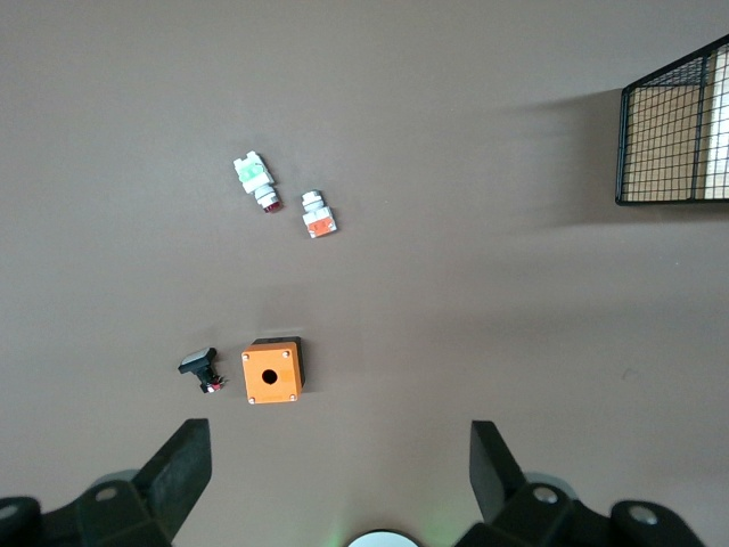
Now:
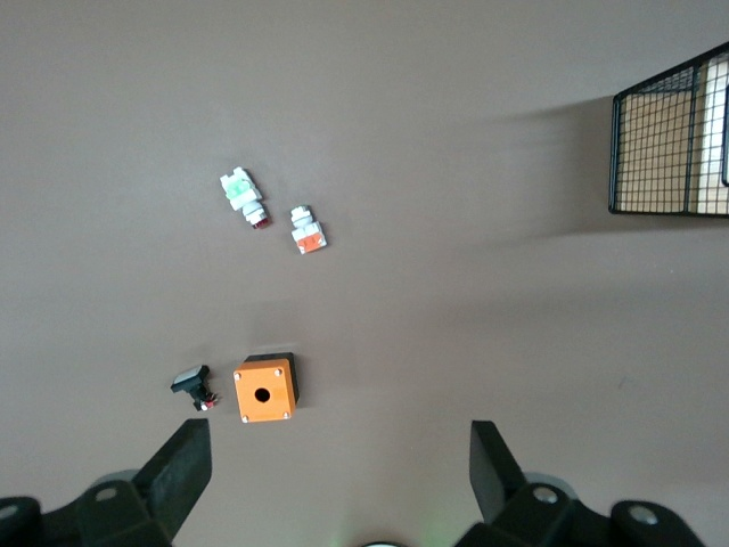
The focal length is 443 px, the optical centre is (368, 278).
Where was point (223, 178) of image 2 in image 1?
[237, 161]
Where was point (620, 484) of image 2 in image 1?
[620, 480]
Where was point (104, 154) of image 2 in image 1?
[120, 136]
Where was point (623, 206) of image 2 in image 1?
[630, 197]
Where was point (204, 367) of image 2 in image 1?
[211, 349]
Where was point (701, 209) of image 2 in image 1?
[708, 195]
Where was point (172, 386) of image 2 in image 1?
[180, 367]
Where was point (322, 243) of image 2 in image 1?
[332, 227]
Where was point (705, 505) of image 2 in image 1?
[707, 498]
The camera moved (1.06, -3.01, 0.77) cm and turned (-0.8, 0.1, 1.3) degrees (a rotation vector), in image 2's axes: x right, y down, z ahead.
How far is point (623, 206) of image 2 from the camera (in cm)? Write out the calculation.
In image 1: (630, 197)
Lens distortion: small
Without the rotation = (630, 197) rotated by (0.8, -0.1, -1.3) degrees = (628, 185)
Disparity in y = 185 - 206 = -21 px
Pixels from centre = 185 - 278 = -93 px
Depth = (focal length × move down - pixels from centre × move ahead) / disparity = (443 × (-3.01) - (-93) × 0.77) / (-21) = (-1333.43 - (-71.61)) / (-21) = -1261.82 / (-21) = 60.1 cm
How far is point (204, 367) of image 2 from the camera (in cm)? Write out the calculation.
In image 1: (211, 349)
Lens distortion: small
Without the rotation = (211, 349) rotated by (0.8, -0.1, -1.3) degrees = (212, 346)
Disparity in y = 346 - 367 = -21 px
Pixels from centre = 346 - 278 = 68 px
Depth = (focal length × move down - pixels from centre × move ahead) / disparity = (443 × (-3.01) - 68 × 0.77) / (-21) = (-1333.43 - 52.36) / (-21) = -1385.79 / (-21) = 66.0 cm
